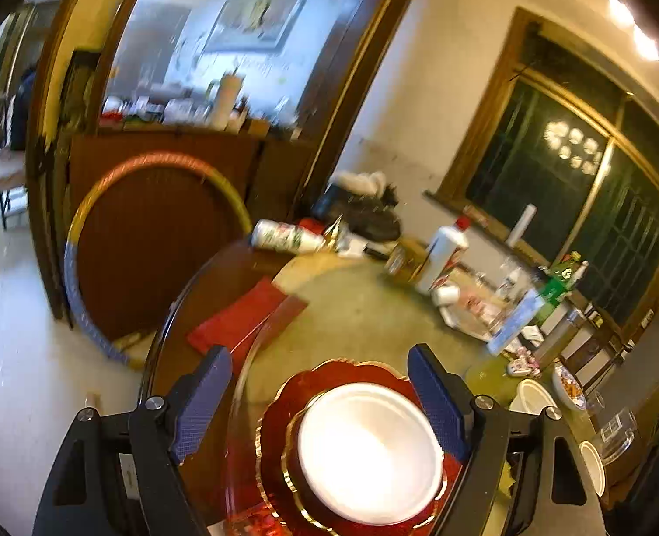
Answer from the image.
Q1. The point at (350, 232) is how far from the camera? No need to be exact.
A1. 71 cm or so.

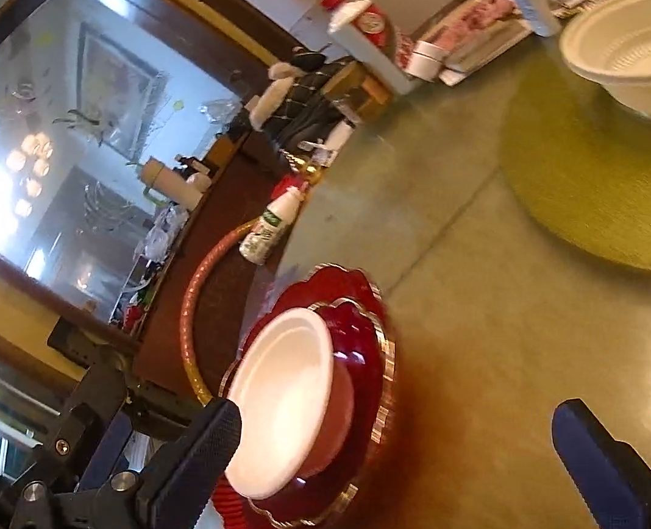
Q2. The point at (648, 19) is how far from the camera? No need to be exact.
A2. 16 cm or so.

